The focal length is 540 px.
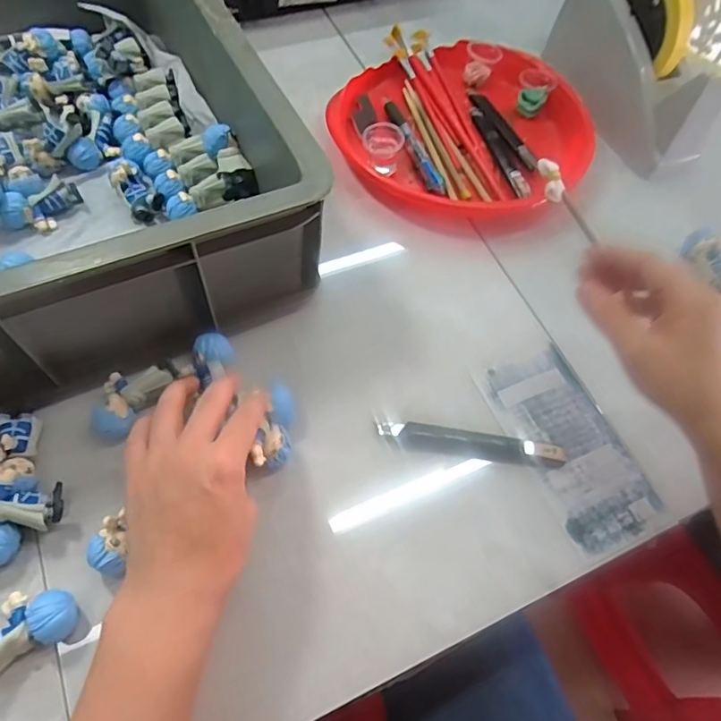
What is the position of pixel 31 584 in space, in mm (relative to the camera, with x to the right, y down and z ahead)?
(-197, 135, 322)

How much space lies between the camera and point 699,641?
30.56 inches

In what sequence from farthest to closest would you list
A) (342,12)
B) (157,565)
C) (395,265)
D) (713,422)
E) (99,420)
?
(342,12), (395,265), (99,420), (713,422), (157,565)

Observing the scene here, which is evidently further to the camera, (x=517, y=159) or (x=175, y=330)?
(x=517, y=159)

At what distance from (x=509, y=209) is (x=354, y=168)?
15.1 cm

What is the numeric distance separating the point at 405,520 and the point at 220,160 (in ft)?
1.06

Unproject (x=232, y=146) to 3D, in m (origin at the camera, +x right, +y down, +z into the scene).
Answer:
(-0.108, -0.180, 0.451)

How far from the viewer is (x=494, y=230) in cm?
49.3

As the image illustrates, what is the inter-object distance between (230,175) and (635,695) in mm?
1054

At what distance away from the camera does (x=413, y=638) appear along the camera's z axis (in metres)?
0.33

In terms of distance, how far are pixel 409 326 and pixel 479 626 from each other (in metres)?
0.22

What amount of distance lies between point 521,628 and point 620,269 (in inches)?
14.49

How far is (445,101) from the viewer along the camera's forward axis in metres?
0.56

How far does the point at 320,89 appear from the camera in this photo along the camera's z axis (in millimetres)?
581

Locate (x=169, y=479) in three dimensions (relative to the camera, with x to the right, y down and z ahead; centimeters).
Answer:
(-9.9, 6.1, 27.8)

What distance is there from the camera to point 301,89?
582 mm

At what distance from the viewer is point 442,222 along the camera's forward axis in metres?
0.50

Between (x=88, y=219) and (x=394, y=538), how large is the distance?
1.199 ft

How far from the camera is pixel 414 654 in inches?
12.77

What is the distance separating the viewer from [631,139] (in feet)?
1.83

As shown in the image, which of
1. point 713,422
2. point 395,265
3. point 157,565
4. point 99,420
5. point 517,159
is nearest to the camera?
point 157,565

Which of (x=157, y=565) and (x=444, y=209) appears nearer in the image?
(x=157, y=565)

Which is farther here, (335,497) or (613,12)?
(613,12)
